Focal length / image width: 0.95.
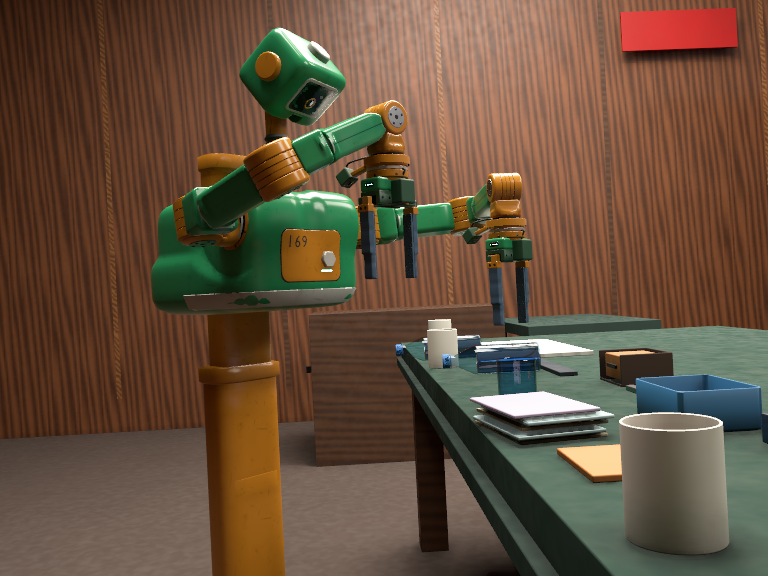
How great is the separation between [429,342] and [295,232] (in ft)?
2.324

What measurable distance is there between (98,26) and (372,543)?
14.925 feet

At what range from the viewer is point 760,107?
5731 mm

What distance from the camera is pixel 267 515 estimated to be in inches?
54.74

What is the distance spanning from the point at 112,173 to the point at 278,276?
15.724ft

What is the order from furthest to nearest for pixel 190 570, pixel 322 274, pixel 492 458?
pixel 190 570
pixel 322 274
pixel 492 458

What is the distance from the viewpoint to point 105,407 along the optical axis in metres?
5.516

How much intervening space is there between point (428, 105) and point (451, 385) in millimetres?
4429

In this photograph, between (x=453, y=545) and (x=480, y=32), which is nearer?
(x=453, y=545)

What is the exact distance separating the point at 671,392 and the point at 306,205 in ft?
2.147

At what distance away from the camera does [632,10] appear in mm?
5696

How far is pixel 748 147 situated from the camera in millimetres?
5726

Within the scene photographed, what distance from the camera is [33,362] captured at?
5498 millimetres

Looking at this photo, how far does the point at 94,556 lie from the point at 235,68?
3865 millimetres

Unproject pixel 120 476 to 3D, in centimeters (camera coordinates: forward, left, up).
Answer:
(409.7, 147.6, -105.6)

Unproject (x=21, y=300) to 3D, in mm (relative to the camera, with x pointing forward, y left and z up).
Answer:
(5497, 2724, -94)

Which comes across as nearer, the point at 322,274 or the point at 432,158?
the point at 322,274

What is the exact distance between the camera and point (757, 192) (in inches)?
225.44

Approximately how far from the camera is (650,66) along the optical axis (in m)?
5.699

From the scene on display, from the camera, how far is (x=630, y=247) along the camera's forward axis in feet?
18.646

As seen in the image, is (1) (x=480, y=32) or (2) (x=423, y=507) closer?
(2) (x=423, y=507)

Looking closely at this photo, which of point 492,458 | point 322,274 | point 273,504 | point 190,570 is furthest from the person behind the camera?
point 190,570

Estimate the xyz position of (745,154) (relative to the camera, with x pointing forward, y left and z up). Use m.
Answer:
(5.724, -2.829, 1.045)
